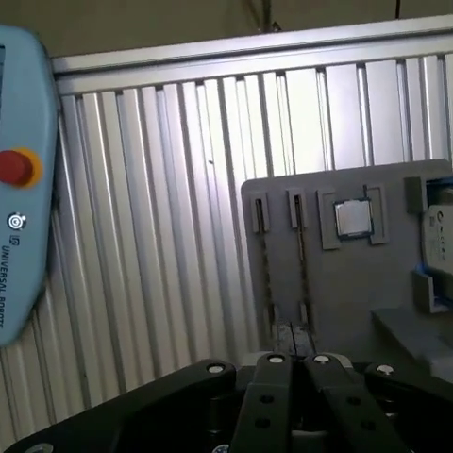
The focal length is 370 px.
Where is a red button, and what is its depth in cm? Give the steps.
Location: (11, 167)
Edge pixels: (8, 183), (16, 151)
Size in pixels = sqrt((16 - 8)^2 + (183 - 151)^2) = 33 px
True size: about 2.9 cm
Distance from the camera = focal length * true size / size in pixels = 370 * 2.9 / 33 = 32.5 cm
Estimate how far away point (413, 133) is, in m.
0.367
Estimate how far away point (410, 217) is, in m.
0.366
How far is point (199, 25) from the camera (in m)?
1.066
